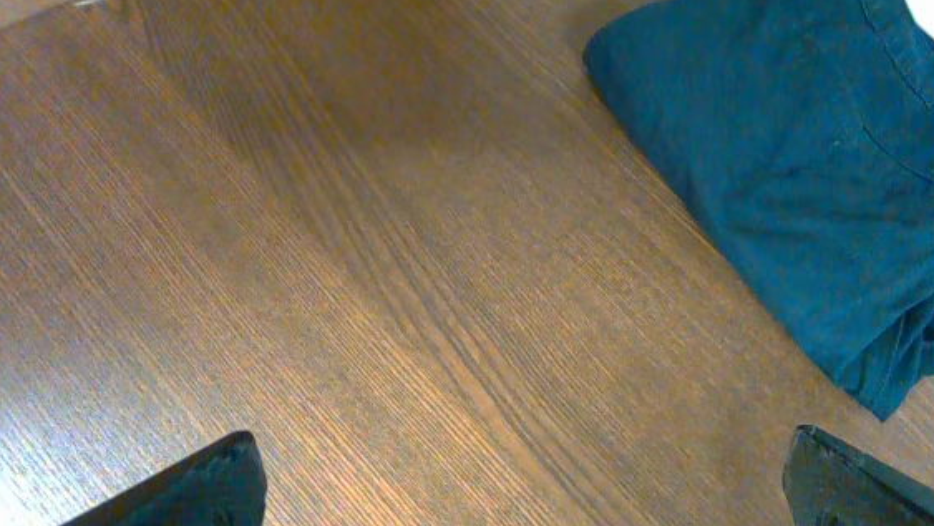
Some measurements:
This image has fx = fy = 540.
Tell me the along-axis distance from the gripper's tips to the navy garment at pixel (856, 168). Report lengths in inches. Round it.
approx. 10 in

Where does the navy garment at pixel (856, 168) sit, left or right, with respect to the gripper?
right

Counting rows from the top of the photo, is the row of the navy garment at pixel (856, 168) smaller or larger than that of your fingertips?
smaller

